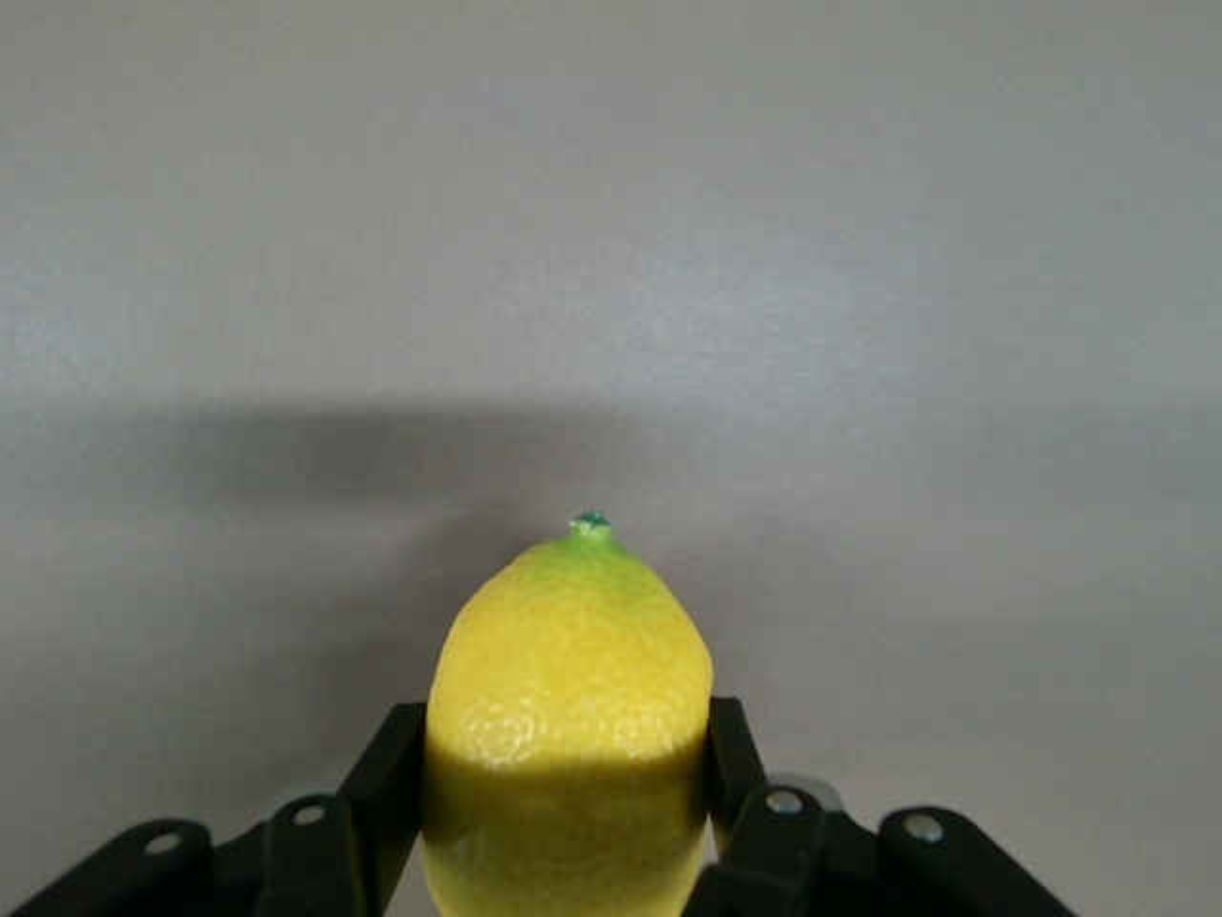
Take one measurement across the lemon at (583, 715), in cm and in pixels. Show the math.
Physical size ≈ 5.1 cm
Edges: (427, 712), (704, 719)
Apparent size = sqrt((704 - 427)^2 + (719 - 712)^2) = 277 px
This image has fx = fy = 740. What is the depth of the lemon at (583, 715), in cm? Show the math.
Depth = focal length * physical size / apparent size = 740 * 5.1 / 277 = 13.6 cm
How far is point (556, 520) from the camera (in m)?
0.215
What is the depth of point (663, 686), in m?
0.134
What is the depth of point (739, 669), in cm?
22.1
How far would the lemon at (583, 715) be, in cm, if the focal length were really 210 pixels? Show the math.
Depth = focal length * physical size / apparent size = 210 * 5.1 / 277 = 3.9 cm
